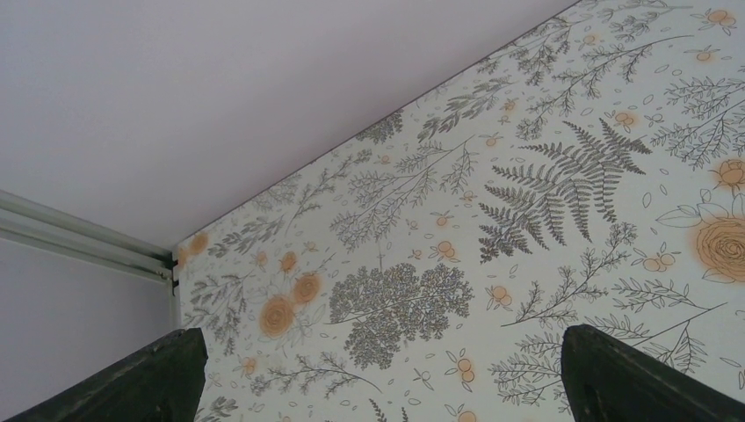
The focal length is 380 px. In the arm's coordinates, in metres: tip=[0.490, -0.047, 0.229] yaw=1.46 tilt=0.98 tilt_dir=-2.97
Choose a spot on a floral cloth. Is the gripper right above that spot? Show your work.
Floral cloth: at (526, 211)
Where the gripper would land: (500, 387)
Gap right in the image ≈ 0.041 m
Gap up in the image ≈ 0.131 m
Image right, in the arm's axes = (cos(yaw), sin(yaw)) = (cos(1.46), sin(1.46)) = (0.111, 0.994)
Image up, in the arm's axes = (-sin(yaw), cos(yaw)) = (-0.994, 0.111)
Move = gap right × image right + gap up × image up = 0.041 × (0.111, 0.994) + 0.131 × (-0.994, 0.111) = (-0.126, 0.055) m
New position = tip + move = (0.490, -0.047) + (-0.126, 0.055) = (0.364, 0.008) m
Length of the move = √((-0.126)² + 0.055²) = 0.137 m
Lined up (within 0.02 m)? 0.137 ≥ 0.02, so no
